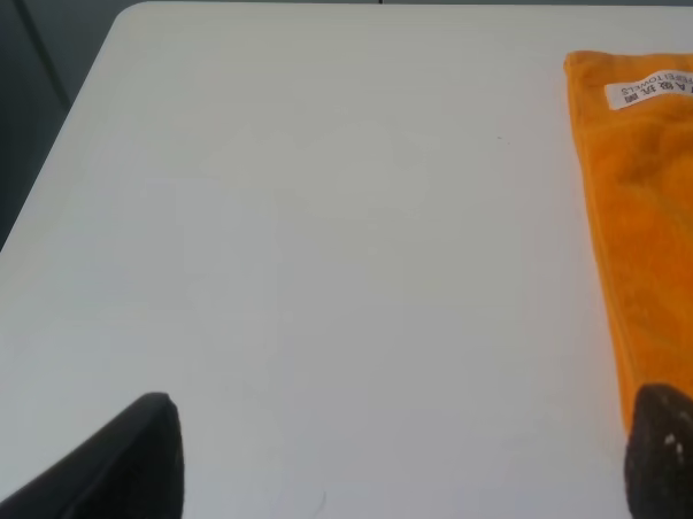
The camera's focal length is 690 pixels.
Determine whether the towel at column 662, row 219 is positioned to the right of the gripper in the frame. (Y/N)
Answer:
Y.
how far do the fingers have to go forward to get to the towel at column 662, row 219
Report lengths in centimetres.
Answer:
Roughly 31.9 cm.
